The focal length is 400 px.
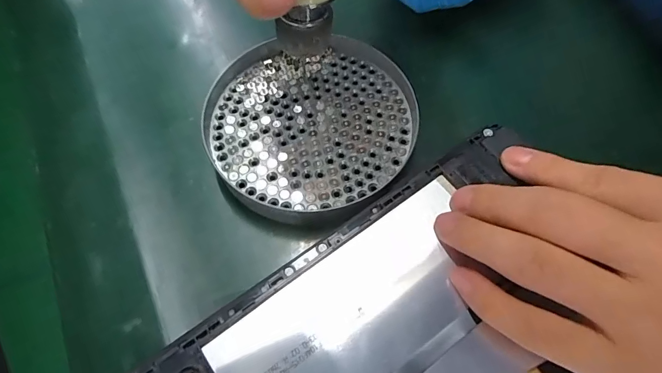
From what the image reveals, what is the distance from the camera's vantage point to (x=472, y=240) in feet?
0.53

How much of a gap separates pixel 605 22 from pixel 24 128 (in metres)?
0.38

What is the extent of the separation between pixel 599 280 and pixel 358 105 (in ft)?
0.47

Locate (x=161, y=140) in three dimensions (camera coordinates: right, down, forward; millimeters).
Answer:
(-98, -26, 231)

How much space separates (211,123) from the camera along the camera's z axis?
223 mm

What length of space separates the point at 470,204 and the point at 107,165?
0.627 ft

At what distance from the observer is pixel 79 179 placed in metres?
0.22

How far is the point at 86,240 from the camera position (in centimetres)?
20.3

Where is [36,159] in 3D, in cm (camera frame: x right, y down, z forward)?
(-16.5, -1.5, 22.3)

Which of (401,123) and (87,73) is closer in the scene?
(401,123)

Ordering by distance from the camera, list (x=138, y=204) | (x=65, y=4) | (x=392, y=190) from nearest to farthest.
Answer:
(x=392, y=190)
(x=138, y=204)
(x=65, y=4)

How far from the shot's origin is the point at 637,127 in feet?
0.85

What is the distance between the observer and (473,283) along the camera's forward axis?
0.521 ft

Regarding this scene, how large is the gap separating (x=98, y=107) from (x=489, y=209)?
22.5 cm

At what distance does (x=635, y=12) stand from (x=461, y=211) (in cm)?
22.0

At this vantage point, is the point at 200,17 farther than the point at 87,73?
Yes

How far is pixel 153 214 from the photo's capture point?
0.681 ft

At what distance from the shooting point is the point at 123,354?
0.18 meters

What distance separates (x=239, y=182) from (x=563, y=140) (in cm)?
22.3

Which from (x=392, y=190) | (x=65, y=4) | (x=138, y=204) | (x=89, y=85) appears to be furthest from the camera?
(x=65, y=4)

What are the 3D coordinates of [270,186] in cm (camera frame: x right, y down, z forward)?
(-3.1, 0.0, 20.5)

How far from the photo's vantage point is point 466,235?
0.537ft
